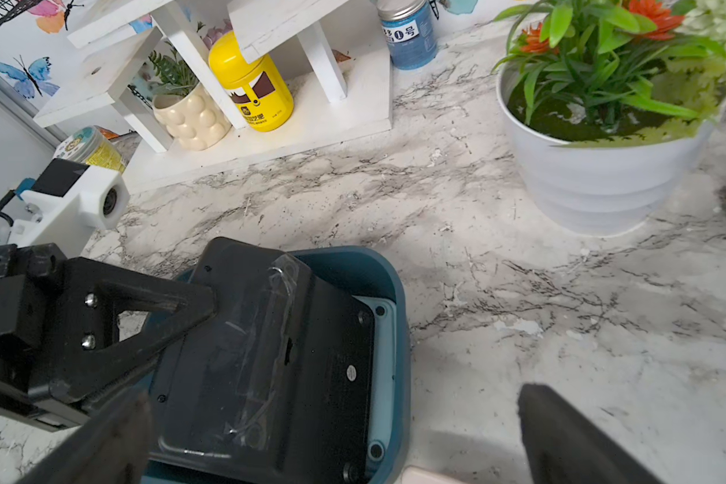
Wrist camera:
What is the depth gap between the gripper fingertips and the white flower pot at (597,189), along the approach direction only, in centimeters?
around 16.7 centimeters
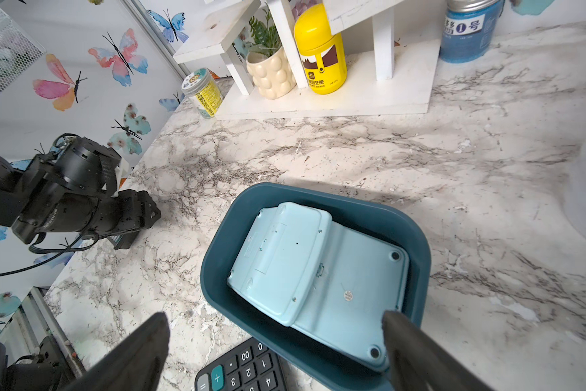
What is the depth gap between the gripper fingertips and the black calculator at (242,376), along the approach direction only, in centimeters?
around 8.4 centimeters
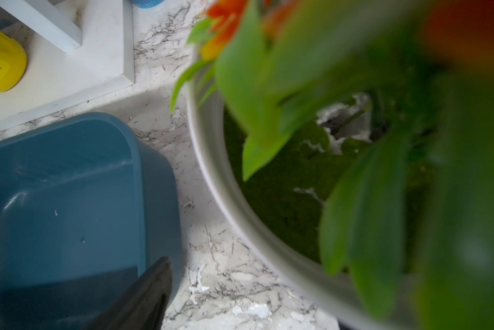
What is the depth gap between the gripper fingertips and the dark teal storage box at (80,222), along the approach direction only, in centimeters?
around 8.3 centimeters
